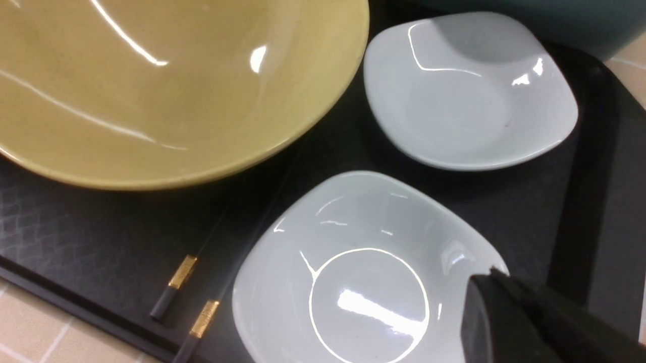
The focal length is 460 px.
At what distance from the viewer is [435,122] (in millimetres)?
310

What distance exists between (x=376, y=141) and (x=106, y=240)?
0.182m

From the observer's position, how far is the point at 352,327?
246 mm

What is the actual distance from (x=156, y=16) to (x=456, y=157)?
9.04 inches

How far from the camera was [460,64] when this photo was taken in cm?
32.9

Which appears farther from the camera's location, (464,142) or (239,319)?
(464,142)

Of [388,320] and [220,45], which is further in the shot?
[220,45]

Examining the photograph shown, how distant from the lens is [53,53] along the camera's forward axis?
0.291 meters

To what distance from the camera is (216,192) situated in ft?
0.965

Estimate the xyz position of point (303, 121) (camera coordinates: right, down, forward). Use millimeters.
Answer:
(-15, -34, 225)

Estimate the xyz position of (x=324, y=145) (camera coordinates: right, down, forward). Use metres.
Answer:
(-0.005, -0.030, 0.309)

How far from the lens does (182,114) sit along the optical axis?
0.313m

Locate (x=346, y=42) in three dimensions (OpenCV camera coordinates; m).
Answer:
(0.008, -0.082, 0.253)

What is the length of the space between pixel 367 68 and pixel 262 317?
16.8 cm

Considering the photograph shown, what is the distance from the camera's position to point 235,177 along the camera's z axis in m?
0.300

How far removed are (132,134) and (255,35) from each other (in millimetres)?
107

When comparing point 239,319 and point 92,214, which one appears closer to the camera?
point 239,319

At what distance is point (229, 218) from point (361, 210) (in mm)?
84

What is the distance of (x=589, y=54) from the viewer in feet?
1.100

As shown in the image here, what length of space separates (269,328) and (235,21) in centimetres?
21.4

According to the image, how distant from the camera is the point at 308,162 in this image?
0.995ft
